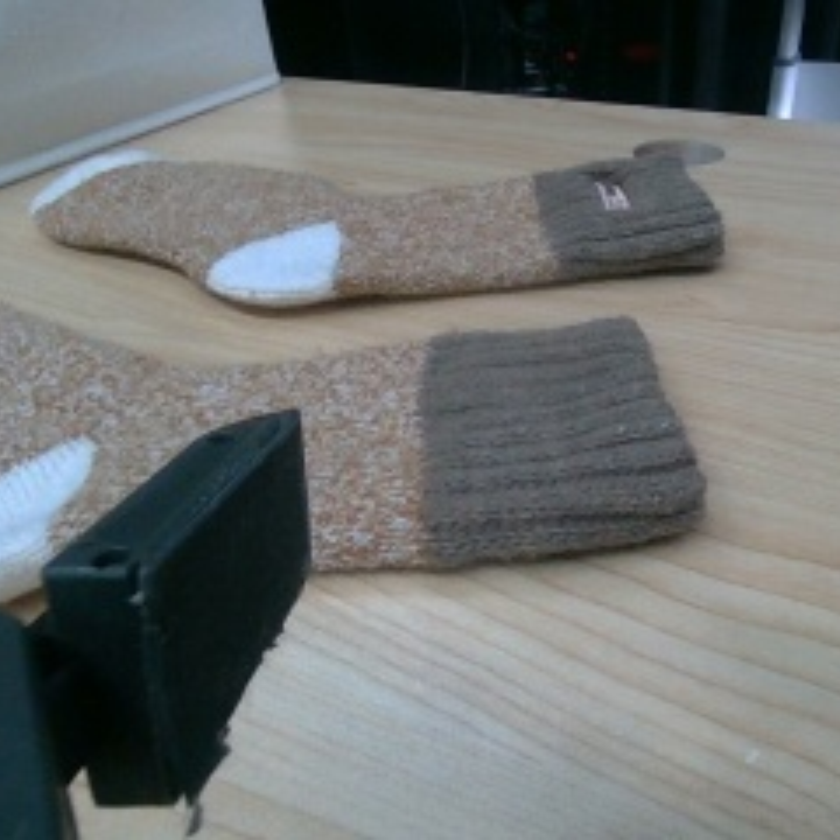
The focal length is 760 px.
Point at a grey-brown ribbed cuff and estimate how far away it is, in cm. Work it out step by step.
Location: (565, 474)
Edge pixels: (425, 452), (679, 428)
Apparent span = √((679 - 425)² + (452 - 428)²) = 255 px
Real span ≈ 6.2 cm
Depth = focal length × real span / apparent span = 760 × 6.2 / 255 = 18.5 cm
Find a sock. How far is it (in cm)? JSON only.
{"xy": [281, 239], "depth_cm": 30.3}
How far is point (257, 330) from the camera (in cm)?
27.0
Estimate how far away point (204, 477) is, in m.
0.08
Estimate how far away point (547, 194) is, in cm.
32.3
